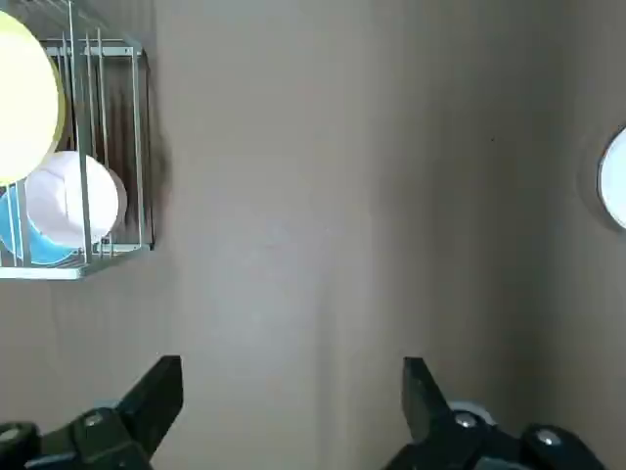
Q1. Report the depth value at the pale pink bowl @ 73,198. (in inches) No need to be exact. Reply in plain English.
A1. Relative to the camera, the pale pink bowl @ 73,198 sits at a depth of 20 inches.

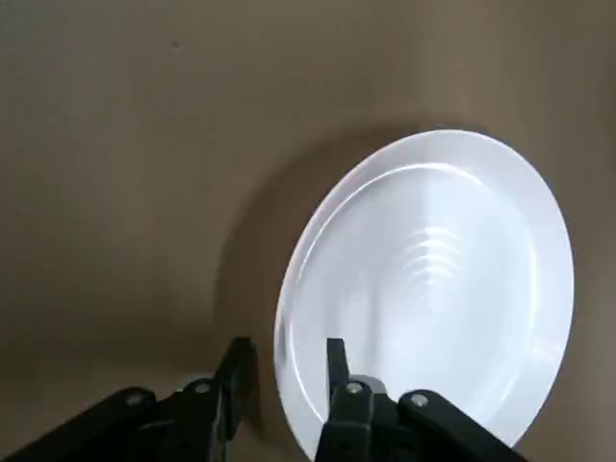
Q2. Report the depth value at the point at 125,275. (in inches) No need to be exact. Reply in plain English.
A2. Relative to the camera, the point at 125,275 sits at a depth of 6 inches.

